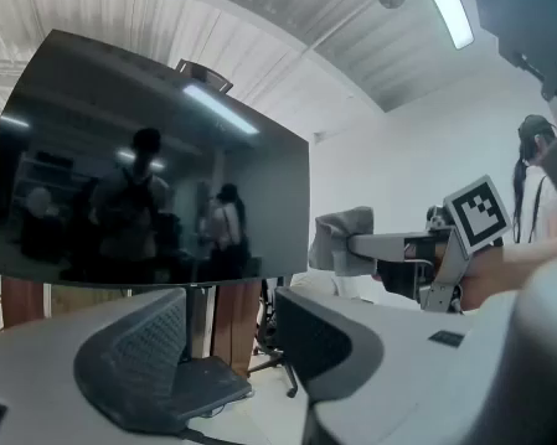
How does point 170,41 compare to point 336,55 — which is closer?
point 170,41

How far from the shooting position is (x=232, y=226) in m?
0.731

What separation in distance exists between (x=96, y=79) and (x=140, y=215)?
0.487 meters

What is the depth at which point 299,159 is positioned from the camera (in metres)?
1.080

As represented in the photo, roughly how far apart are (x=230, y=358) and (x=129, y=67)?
151.9 centimetres

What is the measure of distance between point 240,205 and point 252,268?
11.10 inches

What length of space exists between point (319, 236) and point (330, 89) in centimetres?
288.2

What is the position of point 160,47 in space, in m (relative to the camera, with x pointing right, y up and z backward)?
(-1.265, 2.030, -1.298)

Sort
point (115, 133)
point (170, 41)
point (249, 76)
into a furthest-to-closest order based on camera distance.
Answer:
1. point (249, 76)
2. point (170, 41)
3. point (115, 133)

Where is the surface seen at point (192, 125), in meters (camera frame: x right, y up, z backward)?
(-0.311, 0.363, -0.586)

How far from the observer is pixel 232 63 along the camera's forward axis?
1774 mm

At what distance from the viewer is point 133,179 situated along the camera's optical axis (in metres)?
0.441

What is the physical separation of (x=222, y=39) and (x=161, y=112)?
72.97 inches

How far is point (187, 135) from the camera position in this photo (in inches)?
22.50

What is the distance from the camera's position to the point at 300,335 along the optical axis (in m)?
0.098

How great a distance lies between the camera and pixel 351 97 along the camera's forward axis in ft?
8.097

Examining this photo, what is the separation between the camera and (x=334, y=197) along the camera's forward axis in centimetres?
321.0

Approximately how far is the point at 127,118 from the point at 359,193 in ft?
9.981

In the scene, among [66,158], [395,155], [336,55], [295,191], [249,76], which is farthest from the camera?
[395,155]

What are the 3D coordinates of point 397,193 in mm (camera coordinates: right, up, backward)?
(1650, 344, -2458)

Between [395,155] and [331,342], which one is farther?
[395,155]

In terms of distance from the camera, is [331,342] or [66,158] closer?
[331,342]

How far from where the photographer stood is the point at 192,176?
0.595 metres
